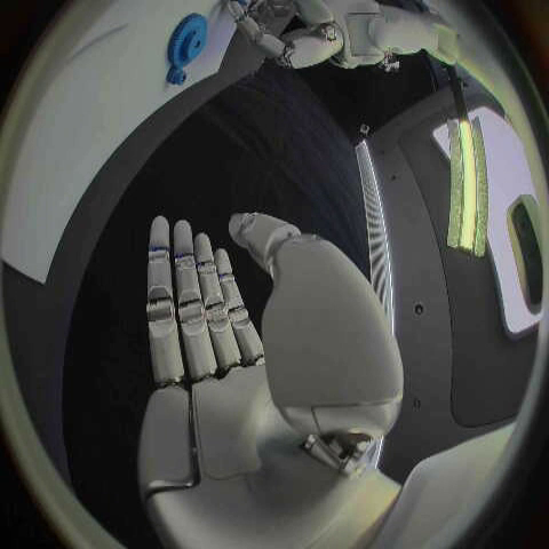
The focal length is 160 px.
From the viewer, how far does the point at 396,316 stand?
4.687ft

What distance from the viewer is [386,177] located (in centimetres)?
185.7

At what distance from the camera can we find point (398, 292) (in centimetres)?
146.7

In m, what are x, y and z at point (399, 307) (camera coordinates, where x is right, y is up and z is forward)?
(1.505, -0.306, 1.414)

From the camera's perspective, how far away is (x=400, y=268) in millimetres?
1495

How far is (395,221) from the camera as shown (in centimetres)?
165.3

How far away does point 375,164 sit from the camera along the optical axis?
81.13 inches

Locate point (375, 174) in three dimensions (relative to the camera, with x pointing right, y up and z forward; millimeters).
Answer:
(1776, 1352, 2046)

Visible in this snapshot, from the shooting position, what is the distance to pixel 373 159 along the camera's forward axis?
2.114 m

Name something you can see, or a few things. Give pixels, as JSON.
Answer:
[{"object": "flat palm", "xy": [229, 355]}]

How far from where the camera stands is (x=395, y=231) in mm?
1638
